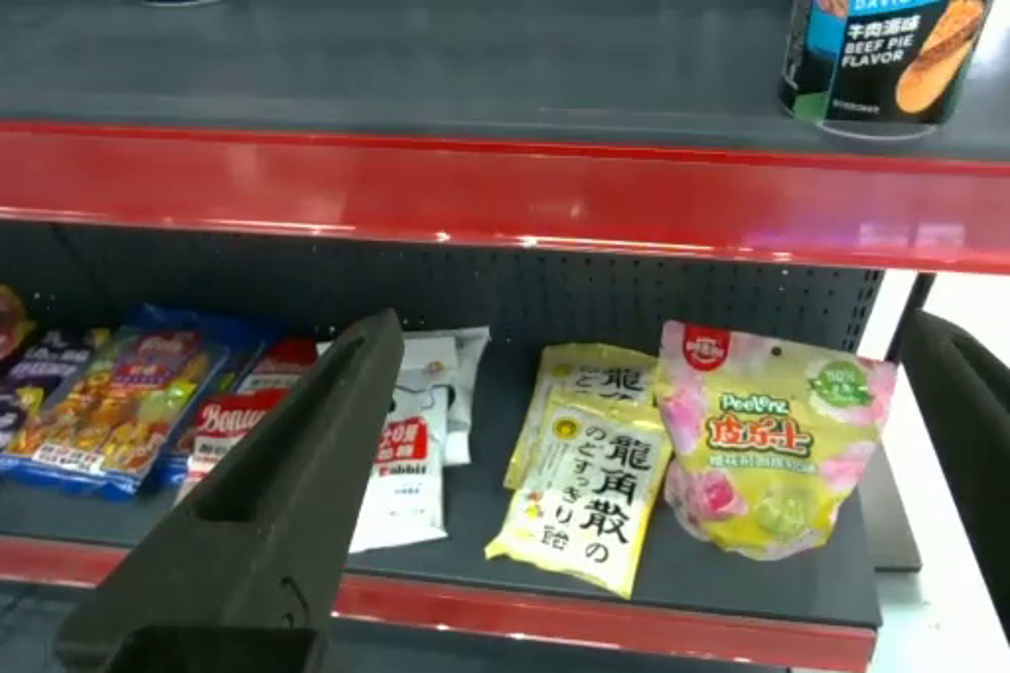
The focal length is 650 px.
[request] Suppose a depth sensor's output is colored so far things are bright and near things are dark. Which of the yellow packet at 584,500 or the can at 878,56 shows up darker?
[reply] the can
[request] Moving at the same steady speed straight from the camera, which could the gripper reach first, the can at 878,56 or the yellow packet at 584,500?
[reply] the can
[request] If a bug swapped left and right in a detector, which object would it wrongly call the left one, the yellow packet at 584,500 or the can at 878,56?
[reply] the can
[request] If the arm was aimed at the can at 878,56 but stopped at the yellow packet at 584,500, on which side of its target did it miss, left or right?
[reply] left
